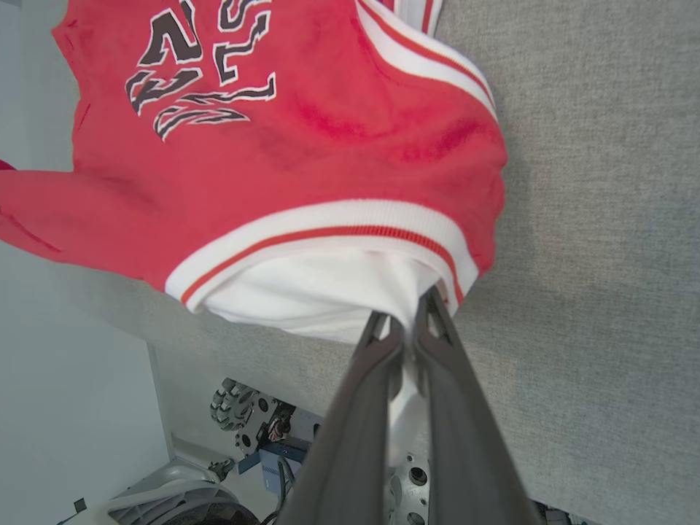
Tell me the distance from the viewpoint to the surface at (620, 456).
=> 0.145 m
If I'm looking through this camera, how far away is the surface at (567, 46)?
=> 0.127 m
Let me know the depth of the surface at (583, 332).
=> 0.144 m
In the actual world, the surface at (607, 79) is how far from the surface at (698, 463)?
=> 0.161 m
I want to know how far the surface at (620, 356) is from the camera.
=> 0.138 m
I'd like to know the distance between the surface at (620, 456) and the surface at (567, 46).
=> 0.177 m
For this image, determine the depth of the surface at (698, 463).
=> 0.128 m
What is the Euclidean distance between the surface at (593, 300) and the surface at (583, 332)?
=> 0.015 m
